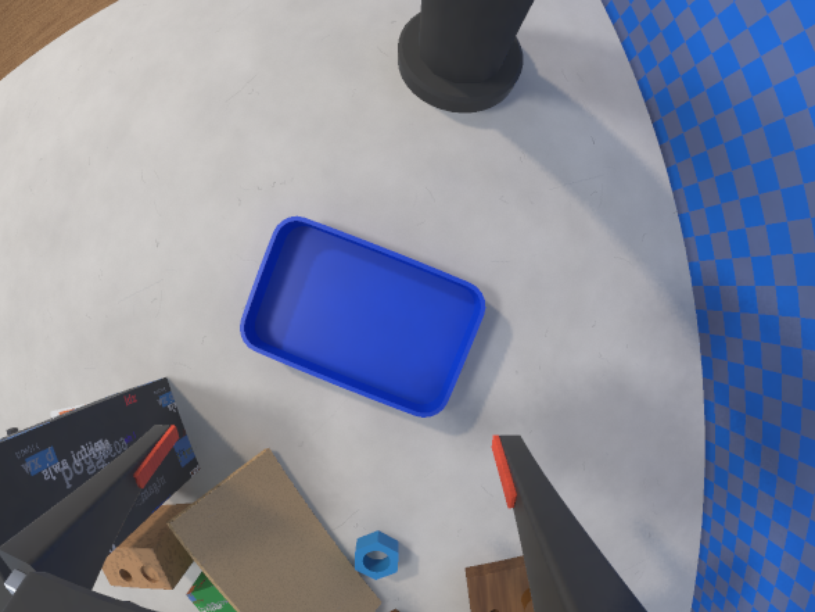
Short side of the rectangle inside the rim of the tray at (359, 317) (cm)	8.4
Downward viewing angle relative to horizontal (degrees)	88
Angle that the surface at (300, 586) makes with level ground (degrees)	54
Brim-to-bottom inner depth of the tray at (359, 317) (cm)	2.2
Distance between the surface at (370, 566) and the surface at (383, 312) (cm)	19.2
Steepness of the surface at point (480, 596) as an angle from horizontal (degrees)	0
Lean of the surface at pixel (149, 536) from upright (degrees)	0
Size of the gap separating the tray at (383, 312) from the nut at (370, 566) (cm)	10.3
